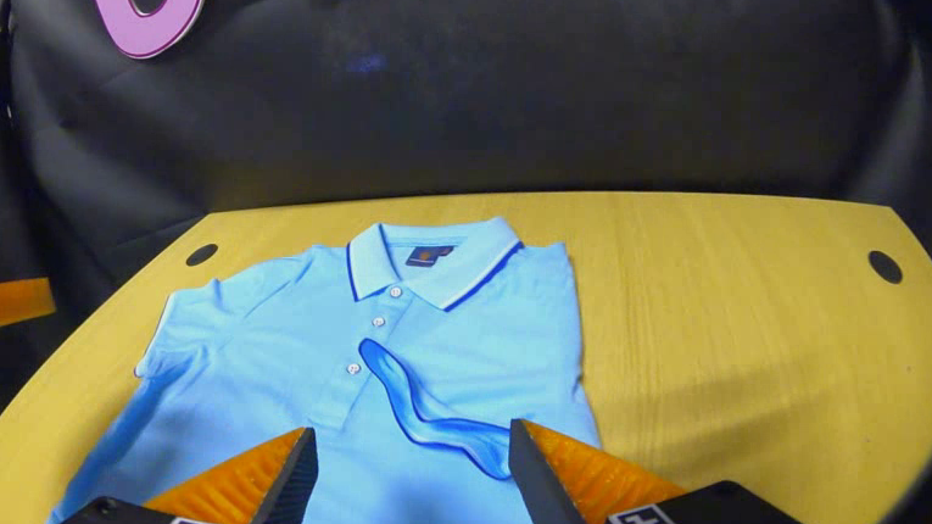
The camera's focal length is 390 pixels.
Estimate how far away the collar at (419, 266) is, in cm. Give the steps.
Physical size: about 14.5 cm
Edge pixels: (348, 270), (502, 262)
Apparent size = sqrt((502 - 348)^2 + (270 - 262)^2) = 154 px
Distance = focal length * physical size / apparent size = 390 * 14.5 / 154 = 36.7 cm
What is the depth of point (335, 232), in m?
0.455
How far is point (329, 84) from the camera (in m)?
0.393
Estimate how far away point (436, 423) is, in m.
0.202
